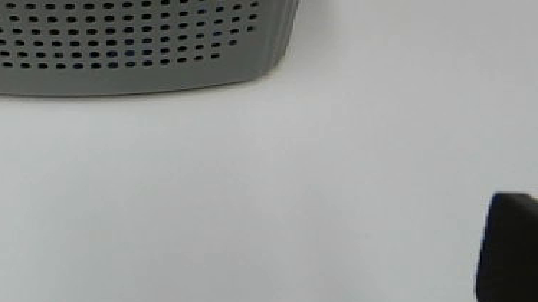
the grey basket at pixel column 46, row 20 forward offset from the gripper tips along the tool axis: 266 mm.
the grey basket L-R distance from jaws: Left: 80 mm.
